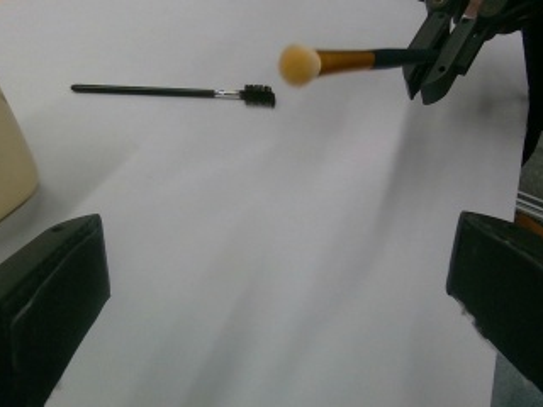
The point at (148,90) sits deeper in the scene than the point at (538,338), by 21.4 cm.
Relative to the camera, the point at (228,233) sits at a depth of 21.7 cm.
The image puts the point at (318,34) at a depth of 38.5 cm.
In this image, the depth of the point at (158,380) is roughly 16.2 cm.
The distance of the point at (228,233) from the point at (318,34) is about 26.6 cm.
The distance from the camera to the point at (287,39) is 37.1 cm.
